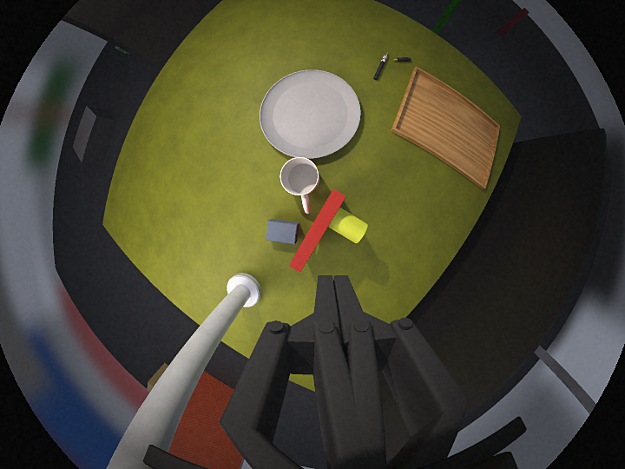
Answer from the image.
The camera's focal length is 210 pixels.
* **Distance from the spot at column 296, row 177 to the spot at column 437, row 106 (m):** 0.390 m
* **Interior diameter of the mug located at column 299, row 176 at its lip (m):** 0.069 m
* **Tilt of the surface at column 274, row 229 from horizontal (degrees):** 0°
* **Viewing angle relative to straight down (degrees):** 12°
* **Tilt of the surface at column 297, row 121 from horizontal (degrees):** 0°
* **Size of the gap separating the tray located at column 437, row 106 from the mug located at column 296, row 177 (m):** 0.190 m
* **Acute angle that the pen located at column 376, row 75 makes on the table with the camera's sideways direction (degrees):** 66°
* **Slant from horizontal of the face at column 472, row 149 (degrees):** 0°
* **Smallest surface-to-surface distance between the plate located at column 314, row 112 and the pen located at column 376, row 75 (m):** 0.069 m
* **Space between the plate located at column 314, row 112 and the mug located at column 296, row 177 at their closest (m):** 0.007 m
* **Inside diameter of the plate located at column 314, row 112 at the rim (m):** 0.217 m
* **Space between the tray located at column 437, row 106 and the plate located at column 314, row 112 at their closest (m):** 0.074 m
